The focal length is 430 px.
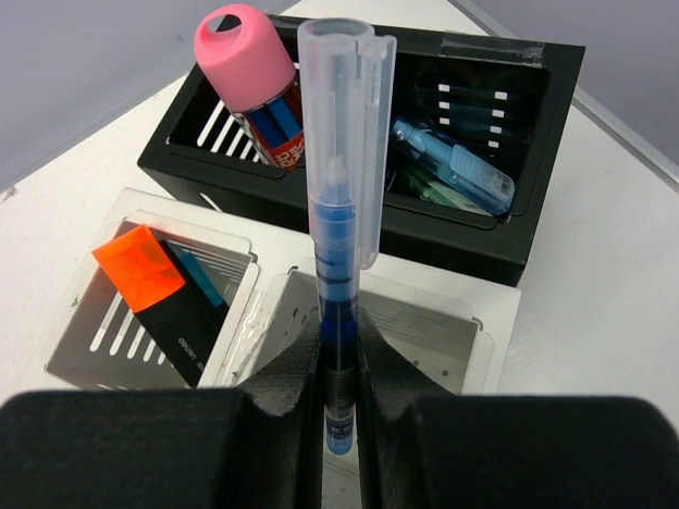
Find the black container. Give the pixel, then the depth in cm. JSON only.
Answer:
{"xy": [532, 154], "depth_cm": 16.8}

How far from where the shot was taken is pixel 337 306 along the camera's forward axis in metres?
0.107

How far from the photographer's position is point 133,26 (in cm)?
41.3

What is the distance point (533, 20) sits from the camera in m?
0.364

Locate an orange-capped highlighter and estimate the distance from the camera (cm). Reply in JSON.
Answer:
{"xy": [140, 269], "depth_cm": 18.7}

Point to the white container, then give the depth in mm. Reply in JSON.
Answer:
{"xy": [500, 318], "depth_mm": 145}

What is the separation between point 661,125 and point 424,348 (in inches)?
10.67

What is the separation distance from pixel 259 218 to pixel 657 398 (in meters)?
0.241

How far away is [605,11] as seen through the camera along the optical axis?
0.304 meters

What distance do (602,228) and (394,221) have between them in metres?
0.187

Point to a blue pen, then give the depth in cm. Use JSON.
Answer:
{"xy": [338, 209], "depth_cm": 9.2}

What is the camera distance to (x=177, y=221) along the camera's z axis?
194 millimetres

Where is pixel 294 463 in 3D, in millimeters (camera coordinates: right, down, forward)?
(-7, 34, 69)

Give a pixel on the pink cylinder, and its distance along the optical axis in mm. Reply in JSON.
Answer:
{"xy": [246, 57], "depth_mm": 204}

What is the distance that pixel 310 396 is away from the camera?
0.092 m

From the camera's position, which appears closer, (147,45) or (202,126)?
(202,126)

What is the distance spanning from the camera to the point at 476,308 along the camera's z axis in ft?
0.485

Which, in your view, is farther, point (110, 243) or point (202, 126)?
point (202, 126)

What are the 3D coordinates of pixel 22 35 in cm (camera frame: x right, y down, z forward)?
(-27.6, -19.1, 37.4)

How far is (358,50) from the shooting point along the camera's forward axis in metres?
0.078

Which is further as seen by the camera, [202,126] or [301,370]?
[202,126]

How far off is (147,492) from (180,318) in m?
0.175
